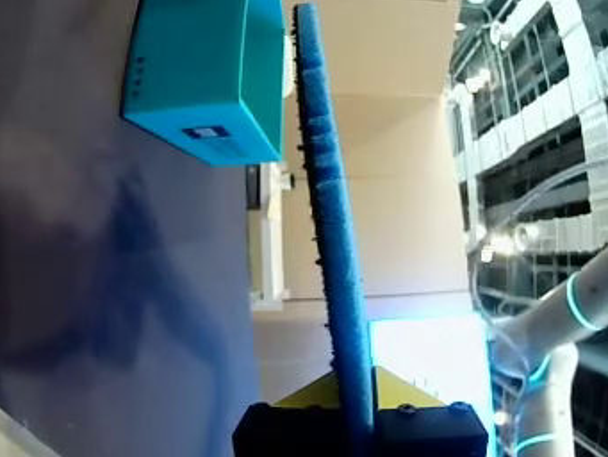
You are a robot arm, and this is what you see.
Which is at less depth: pixel (156,211) or pixel (264,63)? -> Pixel (156,211).
Which is at less depth: pixel (557,240) or pixel (371,143)? -> Pixel (371,143).
Which is at less depth: pixel (211,266) or pixel (82,431)? -> Pixel (82,431).
How far is pixel (273,84) from me, looking through this camera? [centimetres] -> Approx. 71.5 cm.
Estimate, in the real 3D scene, the distance from pixel (82,431) to pixel (264,63). [centimetres] -> Approx. 69.6 cm.
If you stretched a string from pixel (371,143) straight to pixel (557,240), how long would it be? [centimetres] -> Approx. 434.5 cm.
